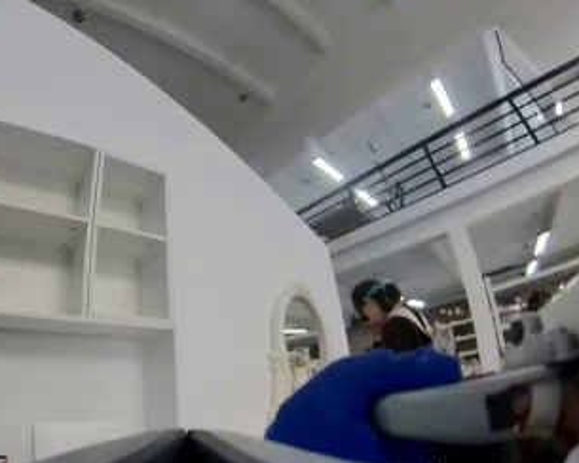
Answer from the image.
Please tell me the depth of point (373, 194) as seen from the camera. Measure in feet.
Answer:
17
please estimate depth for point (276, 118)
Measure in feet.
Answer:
19
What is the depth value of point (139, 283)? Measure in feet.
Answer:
3
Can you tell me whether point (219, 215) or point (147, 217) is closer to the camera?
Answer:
point (147, 217)
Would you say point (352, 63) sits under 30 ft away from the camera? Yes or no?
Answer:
Yes.
